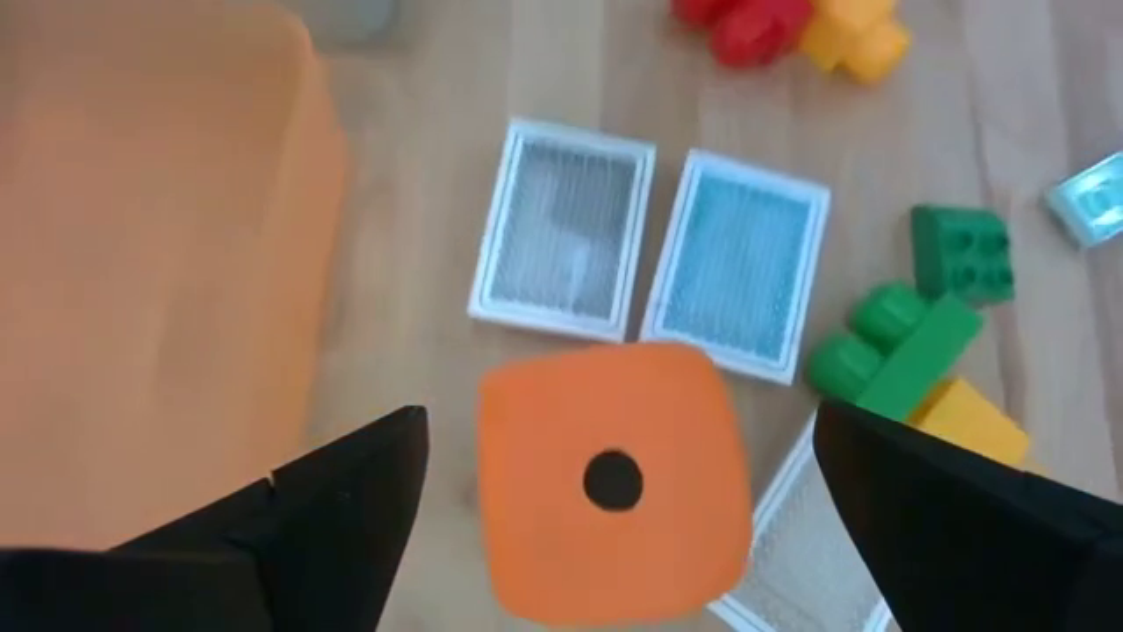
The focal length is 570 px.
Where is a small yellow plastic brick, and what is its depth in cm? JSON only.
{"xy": [957, 415], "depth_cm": 22.0}
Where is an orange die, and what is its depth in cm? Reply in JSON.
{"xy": [615, 471], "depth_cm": 16.2}
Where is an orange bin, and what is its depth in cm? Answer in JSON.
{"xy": [172, 157], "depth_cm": 26.1}
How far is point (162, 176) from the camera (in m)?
0.259
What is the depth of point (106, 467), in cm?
23.4
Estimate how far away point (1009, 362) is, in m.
0.257
